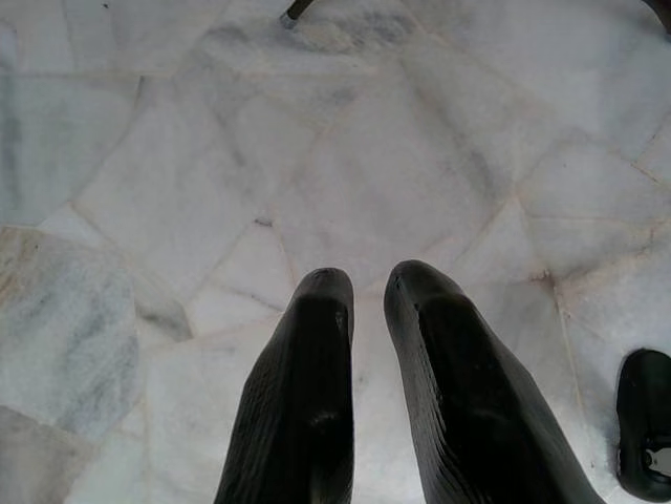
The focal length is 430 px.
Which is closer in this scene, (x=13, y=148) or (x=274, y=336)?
(x=274, y=336)

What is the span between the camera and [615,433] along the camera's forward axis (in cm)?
60.9

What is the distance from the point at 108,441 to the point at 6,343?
0.984 ft

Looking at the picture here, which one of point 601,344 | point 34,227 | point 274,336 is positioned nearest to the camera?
point 274,336

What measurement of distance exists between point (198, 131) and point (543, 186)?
632 millimetres

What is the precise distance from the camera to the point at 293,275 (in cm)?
72.6

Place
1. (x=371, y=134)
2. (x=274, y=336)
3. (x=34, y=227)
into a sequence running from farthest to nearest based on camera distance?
(x=34, y=227) → (x=371, y=134) → (x=274, y=336)

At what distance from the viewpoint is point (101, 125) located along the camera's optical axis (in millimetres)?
863

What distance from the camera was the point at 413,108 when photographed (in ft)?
2.386

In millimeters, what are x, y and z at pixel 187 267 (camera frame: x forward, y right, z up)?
(771, -278, -29)

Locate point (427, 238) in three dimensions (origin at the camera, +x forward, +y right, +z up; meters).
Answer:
(0.691, 0.145, 0.020)

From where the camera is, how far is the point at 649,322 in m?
0.618

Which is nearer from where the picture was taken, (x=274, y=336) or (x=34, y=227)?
(x=274, y=336)

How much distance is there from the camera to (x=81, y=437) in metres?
0.766

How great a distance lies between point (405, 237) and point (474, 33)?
0.380 meters

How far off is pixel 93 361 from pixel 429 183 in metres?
0.692

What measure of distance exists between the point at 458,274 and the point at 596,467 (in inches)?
13.27

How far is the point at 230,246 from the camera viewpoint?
0.759 m

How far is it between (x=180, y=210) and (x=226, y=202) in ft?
0.317

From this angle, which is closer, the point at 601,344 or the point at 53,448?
the point at 601,344

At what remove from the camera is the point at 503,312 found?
2.147 ft

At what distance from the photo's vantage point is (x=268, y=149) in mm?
774

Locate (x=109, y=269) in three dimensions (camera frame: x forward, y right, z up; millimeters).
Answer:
(810, -443, -35)
